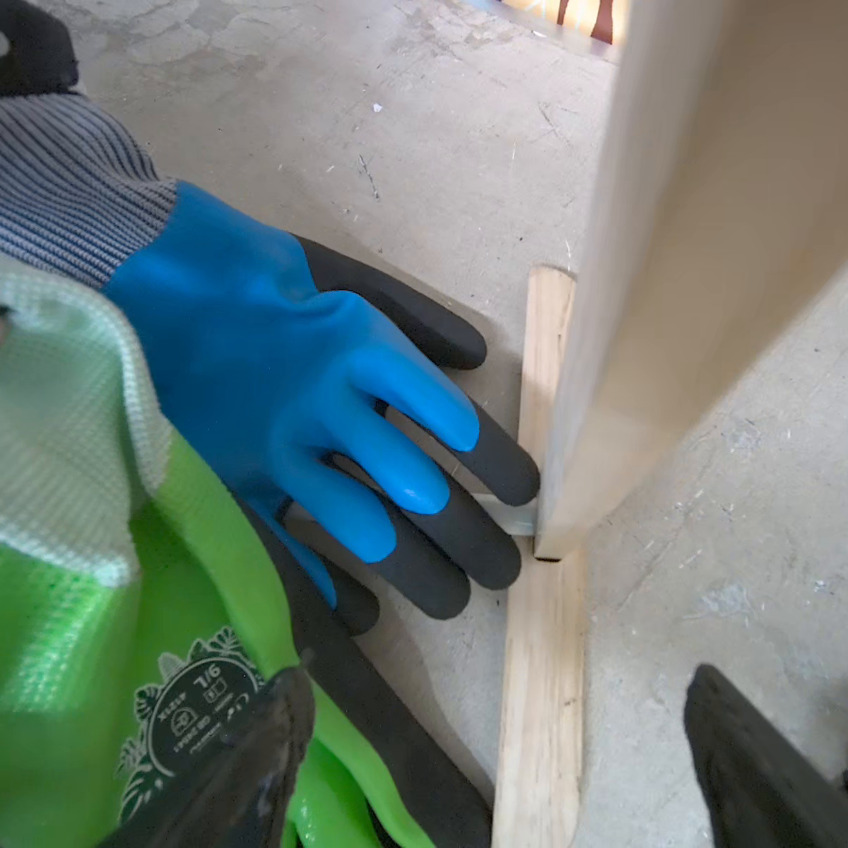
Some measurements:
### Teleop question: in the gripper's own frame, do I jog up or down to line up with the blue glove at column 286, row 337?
up

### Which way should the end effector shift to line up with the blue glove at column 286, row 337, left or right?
left

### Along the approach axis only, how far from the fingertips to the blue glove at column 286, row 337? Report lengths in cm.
10.4 cm

